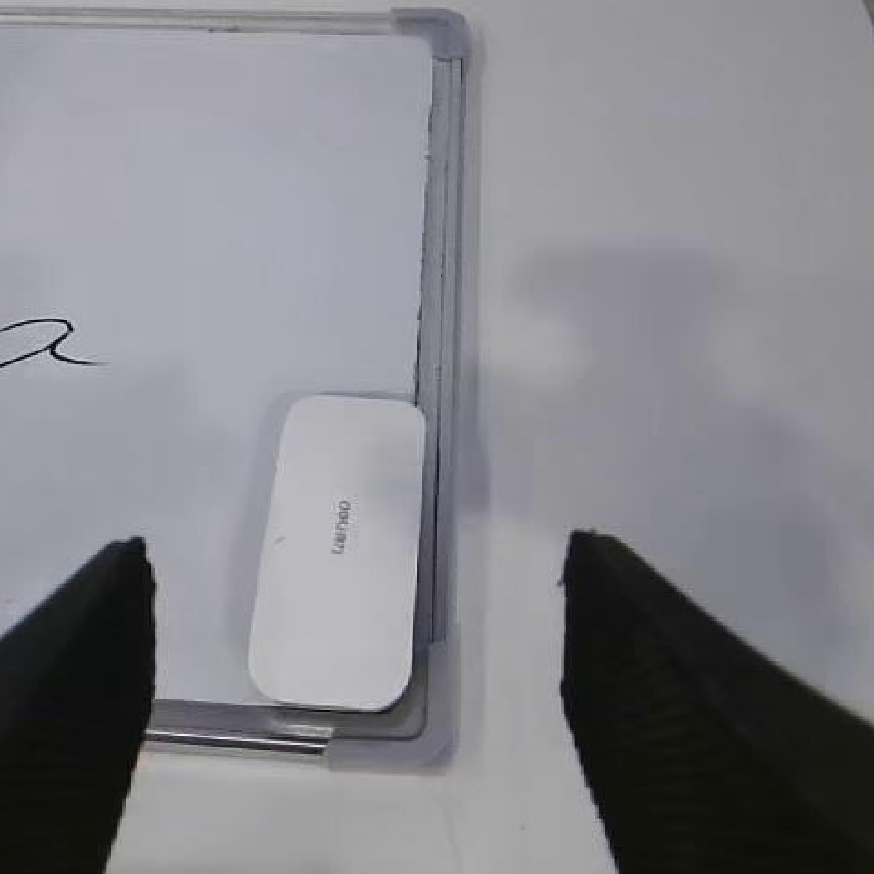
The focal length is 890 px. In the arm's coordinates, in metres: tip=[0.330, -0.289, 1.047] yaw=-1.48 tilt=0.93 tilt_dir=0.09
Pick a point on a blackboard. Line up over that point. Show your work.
Blackboard: at (139, 219)
Going straight down, the gripper lands at: (339, 789)
Gap right in the picture: about -0.111 m
Gap up in the picture: about 0.293 m
Picture right, in the arm's axes = (cos(yaw), sin(yaw)) = (cos(-1.48), sin(-1.48)) = (0.091, -0.996)
Picture up, in the arm's axes = (-sin(yaw), cos(yaw)) = (0.996, 0.091)
Move = gap right * picture right + gap up * picture up = -0.111 * (0.091, -0.996) + 0.293 * (0.996, 0.091) = (0.282, 0.137) m
Goal = tip + move = (0.330, -0.289) + (0.282, 0.137) = (0.612, -0.152) m
Length of the move = sqrt(0.282^2 + 0.137^2) = 0.314 m
Lined up already (within 0.02 m)? 0.314 >= 0.02, so no
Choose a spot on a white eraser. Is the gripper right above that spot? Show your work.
White eraser: at (339, 552)
Going straight down, the gripper lands at: (339, 789)
Gap right in the picture: about -0.001 m
Gap up in the picture: about 0.081 m
Picture right, in the arm's axes = (cos(yaw), sin(yaw)) = (cos(-1.48), sin(-1.48)) = (0.091, -0.996)
Picture up, in the arm's axes = (-sin(yaw), cos(yaw)) = (0.996, 0.091)
Move = gap right * picture right + gap up * picture up = -0.001 * (0.091, -0.996) + 0.081 * (0.996, 0.091) = (0.081, 0.008) m
Goal = tip + move = (0.330, -0.289) + (0.081, 0.008) = (0.411, -0.281) m
Length of the move = sqrt(0.081^2 + 0.008^2) = 0.081 m
Lined up (within 0.02 m)? 0.081 >= 0.02, so no
